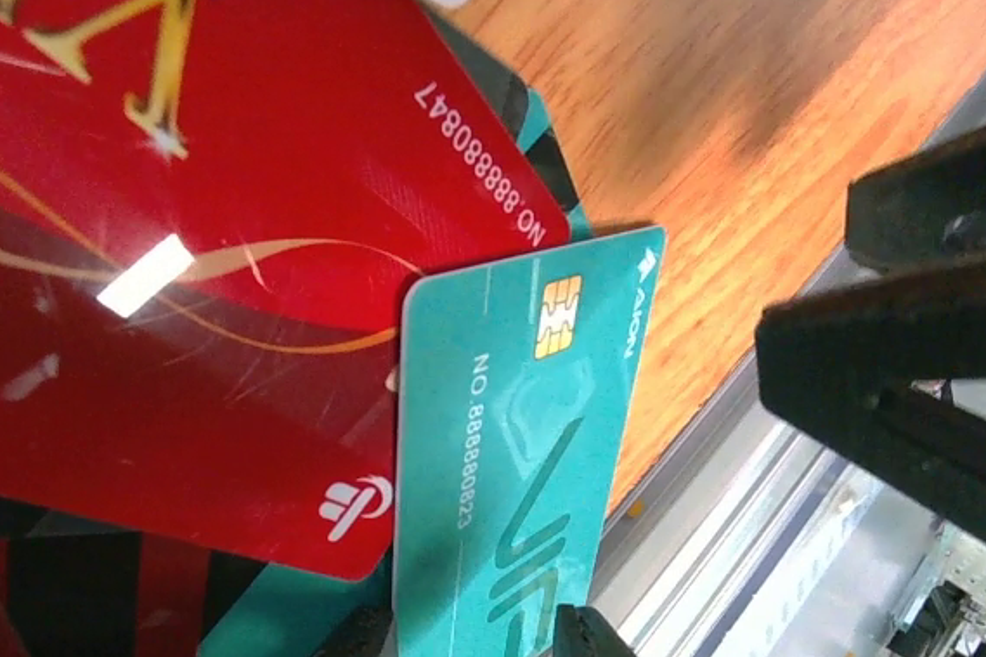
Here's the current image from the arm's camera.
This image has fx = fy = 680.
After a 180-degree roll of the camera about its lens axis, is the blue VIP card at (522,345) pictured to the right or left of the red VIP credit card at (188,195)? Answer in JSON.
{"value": "left"}

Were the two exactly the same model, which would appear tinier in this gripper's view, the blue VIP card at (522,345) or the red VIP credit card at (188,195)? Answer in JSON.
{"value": "the blue VIP card"}

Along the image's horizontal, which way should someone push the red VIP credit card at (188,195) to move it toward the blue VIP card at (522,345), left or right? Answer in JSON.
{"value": "right"}

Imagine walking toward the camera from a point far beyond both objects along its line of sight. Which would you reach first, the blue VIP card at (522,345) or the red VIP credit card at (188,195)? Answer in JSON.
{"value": "the blue VIP card"}

